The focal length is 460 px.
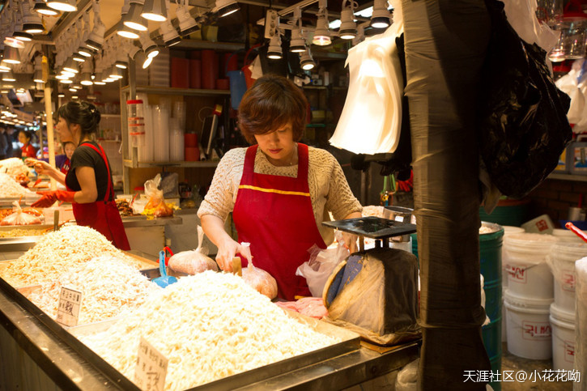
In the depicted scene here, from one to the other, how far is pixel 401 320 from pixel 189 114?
5042 millimetres

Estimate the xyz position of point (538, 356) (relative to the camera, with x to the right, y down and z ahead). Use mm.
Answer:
(1951, 1281, 3654)

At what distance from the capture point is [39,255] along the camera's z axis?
219 centimetres

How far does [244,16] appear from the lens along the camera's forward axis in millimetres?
5902

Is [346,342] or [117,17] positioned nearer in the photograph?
[346,342]

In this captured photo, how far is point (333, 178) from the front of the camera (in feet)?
7.41

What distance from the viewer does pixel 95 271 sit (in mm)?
1830

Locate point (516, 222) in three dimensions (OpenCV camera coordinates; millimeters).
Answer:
(2249, 270, 4641)

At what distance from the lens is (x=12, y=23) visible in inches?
126

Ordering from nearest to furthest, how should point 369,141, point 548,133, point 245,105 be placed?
point 548,133 → point 369,141 → point 245,105

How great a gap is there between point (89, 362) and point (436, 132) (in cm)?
106

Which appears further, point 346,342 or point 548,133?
point 346,342

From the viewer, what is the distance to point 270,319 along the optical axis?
4.19 feet

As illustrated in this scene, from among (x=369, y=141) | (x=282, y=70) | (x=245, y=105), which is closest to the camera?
(x=369, y=141)

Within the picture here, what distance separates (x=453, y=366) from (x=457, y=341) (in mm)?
60

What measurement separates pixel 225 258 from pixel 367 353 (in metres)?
0.69

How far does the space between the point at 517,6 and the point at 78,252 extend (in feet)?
6.67

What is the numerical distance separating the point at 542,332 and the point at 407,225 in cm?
295

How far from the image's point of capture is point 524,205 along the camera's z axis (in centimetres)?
472

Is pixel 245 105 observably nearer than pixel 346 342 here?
No

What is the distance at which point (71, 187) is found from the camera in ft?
11.4

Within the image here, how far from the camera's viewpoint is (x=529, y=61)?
3.31ft

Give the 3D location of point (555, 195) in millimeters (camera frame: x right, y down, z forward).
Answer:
(2666, 0, 4684)
